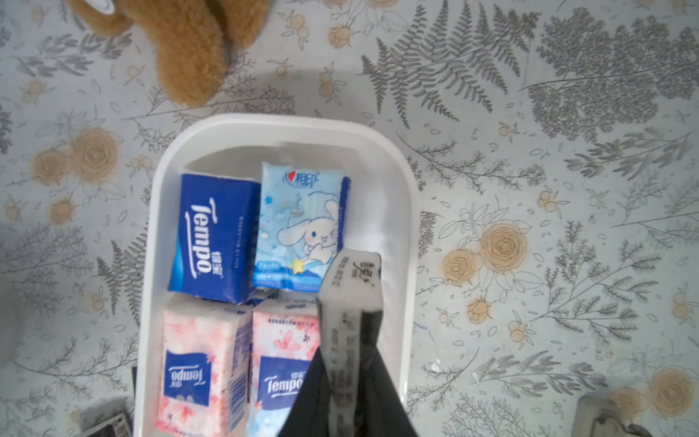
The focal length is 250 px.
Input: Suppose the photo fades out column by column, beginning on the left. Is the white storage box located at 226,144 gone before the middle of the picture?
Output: Yes
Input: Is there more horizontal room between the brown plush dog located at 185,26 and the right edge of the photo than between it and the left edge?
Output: Yes
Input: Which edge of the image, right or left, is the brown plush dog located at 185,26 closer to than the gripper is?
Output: Left
